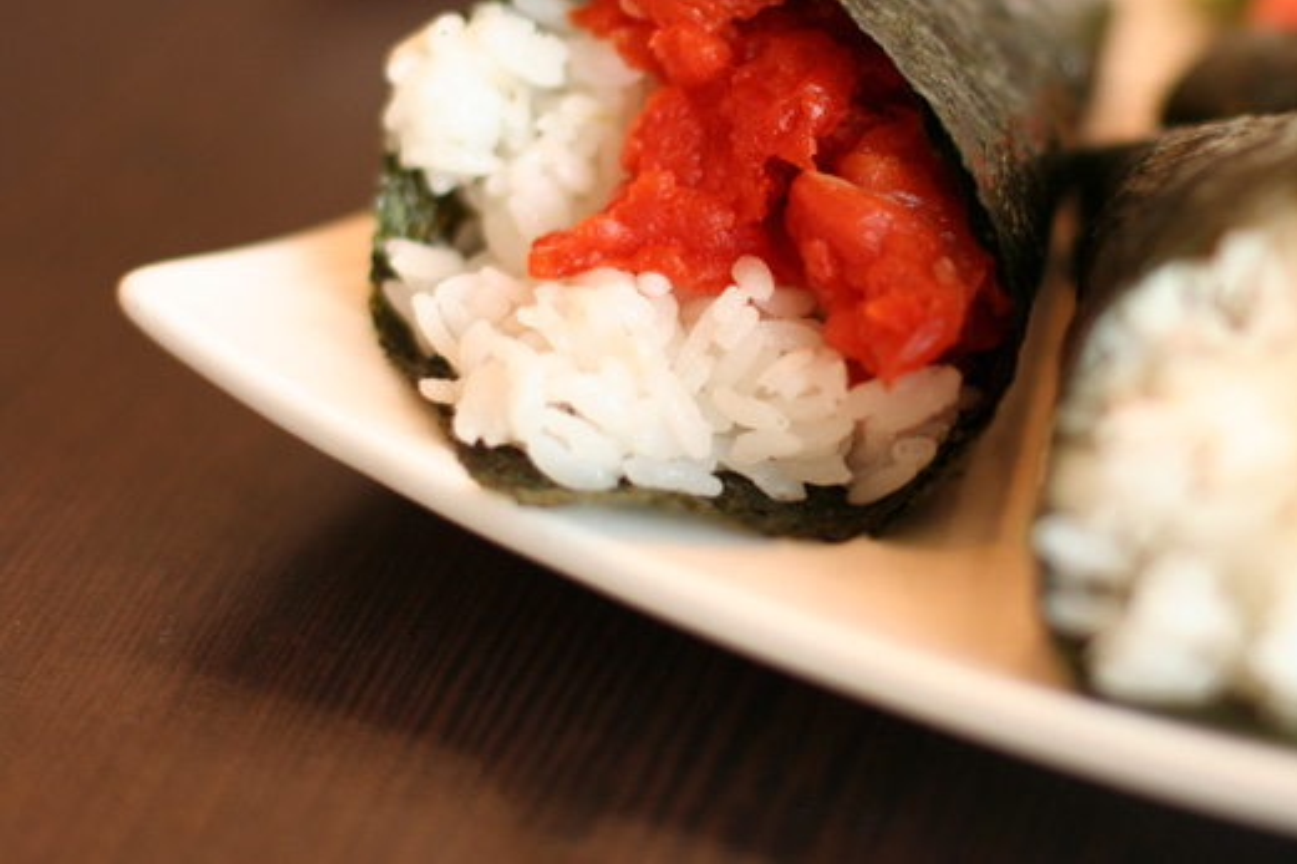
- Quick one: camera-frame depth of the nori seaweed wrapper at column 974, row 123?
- 180mm.
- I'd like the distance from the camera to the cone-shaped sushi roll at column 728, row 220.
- 177mm.
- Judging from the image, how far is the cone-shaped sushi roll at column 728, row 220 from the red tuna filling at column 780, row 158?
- 7mm.
